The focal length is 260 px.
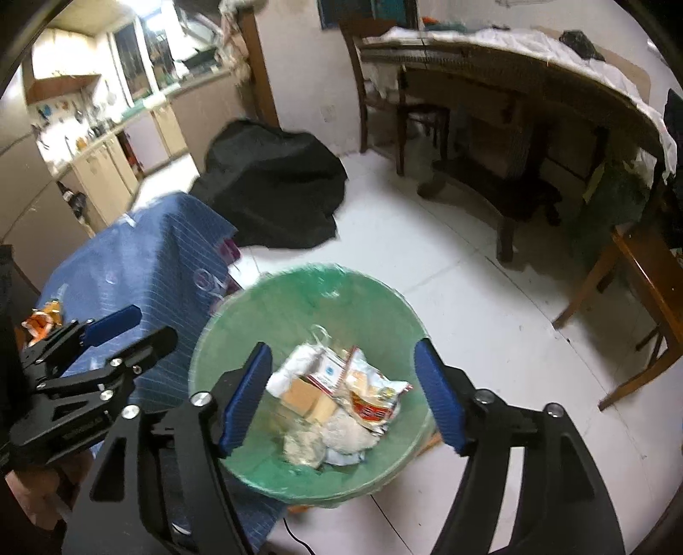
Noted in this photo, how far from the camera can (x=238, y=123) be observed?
4.054ft

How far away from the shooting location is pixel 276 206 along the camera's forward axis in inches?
41.83

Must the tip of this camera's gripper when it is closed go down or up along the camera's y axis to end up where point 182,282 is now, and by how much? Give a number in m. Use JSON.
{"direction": "up", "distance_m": 0.038}

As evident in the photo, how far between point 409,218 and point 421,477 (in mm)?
970

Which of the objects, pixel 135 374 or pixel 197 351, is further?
pixel 197 351

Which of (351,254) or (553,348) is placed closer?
(553,348)

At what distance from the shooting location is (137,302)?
0.862 feet

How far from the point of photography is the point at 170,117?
2048 millimetres

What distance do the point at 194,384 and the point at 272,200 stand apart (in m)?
0.97

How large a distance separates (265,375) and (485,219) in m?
1.19

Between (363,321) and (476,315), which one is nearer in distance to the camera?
(363,321)

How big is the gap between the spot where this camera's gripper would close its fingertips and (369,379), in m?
0.16

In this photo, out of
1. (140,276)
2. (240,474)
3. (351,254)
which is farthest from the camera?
(351,254)

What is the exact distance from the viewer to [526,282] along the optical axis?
793mm

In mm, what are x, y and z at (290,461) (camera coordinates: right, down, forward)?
(-62, 205, 248)

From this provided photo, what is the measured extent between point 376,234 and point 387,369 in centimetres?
82.9

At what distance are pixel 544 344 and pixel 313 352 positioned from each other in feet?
2.45

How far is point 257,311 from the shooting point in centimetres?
30.8

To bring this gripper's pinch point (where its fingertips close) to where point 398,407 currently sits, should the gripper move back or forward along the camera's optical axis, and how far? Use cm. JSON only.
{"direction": "forward", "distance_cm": 12.1}

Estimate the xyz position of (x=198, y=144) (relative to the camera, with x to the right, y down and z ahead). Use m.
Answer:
(-0.946, -0.900, 1.332)

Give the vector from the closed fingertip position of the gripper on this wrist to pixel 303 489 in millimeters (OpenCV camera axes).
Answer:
(-34, 129, 33)

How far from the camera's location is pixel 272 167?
1.05m

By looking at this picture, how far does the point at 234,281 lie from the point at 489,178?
3.316 feet

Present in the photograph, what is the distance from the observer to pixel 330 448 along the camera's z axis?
267mm

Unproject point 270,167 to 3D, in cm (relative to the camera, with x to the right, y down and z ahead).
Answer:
(-32.4, -50.8, 104.0)

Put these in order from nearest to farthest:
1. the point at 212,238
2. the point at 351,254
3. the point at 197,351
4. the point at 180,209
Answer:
the point at 197,351, the point at 180,209, the point at 212,238, the point at 351,254

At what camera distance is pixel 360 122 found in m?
1.44
